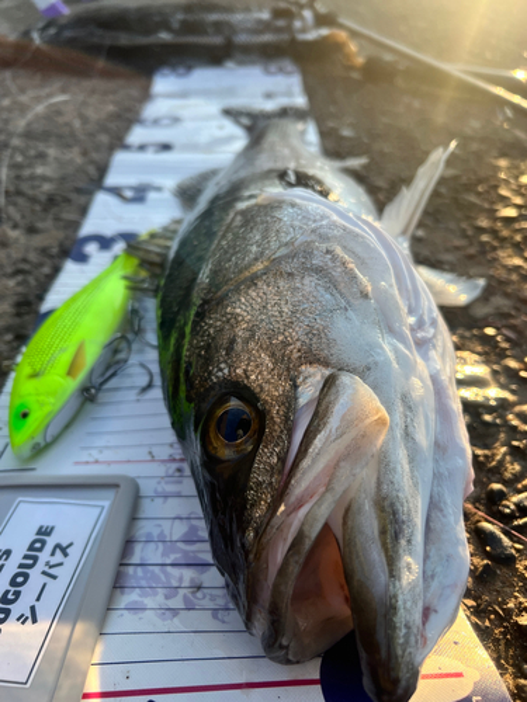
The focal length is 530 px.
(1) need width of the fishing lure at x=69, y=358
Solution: 0.035 m.
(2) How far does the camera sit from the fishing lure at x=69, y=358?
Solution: 0.217 m.
